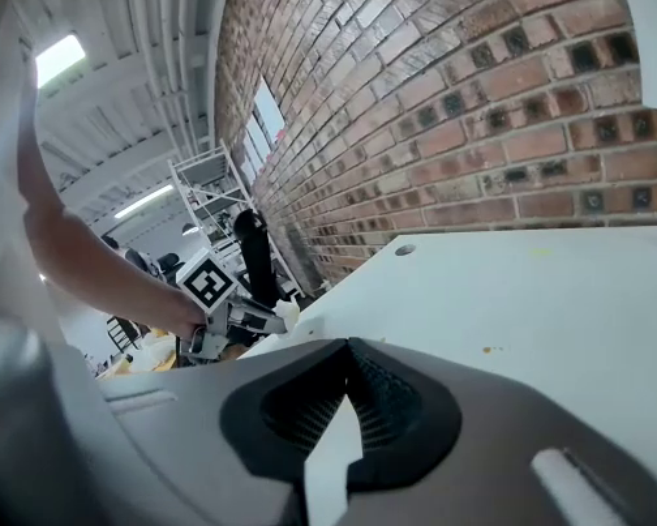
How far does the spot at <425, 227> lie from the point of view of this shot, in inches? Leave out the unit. 20
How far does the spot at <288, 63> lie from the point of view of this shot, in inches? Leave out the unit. 21
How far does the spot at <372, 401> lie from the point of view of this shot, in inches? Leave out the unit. 3
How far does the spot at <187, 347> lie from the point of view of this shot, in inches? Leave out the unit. 10
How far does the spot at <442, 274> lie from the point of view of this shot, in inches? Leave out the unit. 13
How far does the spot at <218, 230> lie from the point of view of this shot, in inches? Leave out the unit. 81
